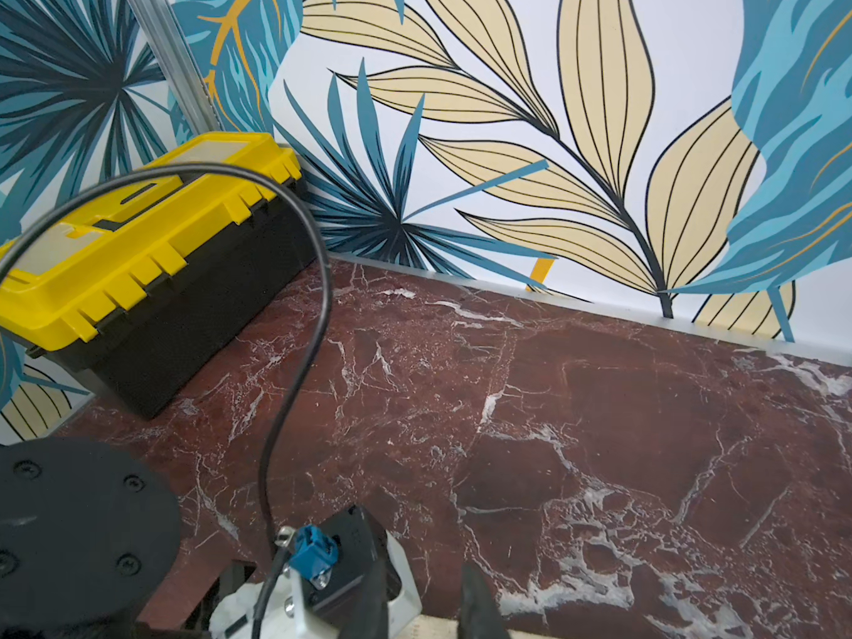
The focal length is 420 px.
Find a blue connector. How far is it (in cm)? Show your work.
Location: (315, 551)
Edges: (294, 539), (329, 568)
Apparent size = √((329 − 294)² + (568 − 539)²) = 45 px
Real size ≈ 1.8 cm
Distance from the camera = focal length × real size / apparent size = 420 × 1.8 / 45 = 16.8 cm
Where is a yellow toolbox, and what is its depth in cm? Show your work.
Location: (149, 276)
Edges: (59, 364), (279, 146)
Apparent size = √((279 − 59)² + (364 − 146)²) = 310 px
Real size ≈ 33.8 cm
Distance from the camera = focal length × real size / apparent size = 420 × 33.8 / 310 = 45.8 cm
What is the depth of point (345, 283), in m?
0.614
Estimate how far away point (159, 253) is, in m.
0.440
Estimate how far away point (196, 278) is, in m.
0.479
